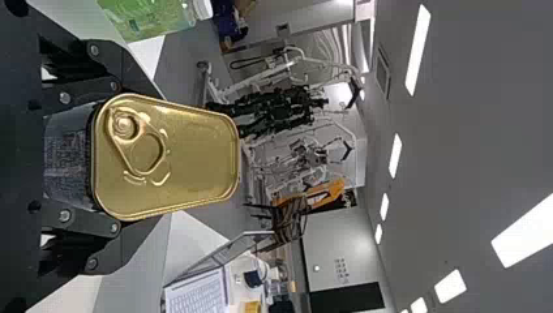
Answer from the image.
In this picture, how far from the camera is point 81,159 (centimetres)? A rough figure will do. 11
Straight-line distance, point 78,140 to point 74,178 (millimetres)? 15
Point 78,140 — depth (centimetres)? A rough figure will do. 11
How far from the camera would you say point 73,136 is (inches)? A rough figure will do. 4
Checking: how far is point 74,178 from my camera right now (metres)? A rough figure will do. 0.11
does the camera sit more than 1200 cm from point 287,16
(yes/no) No.
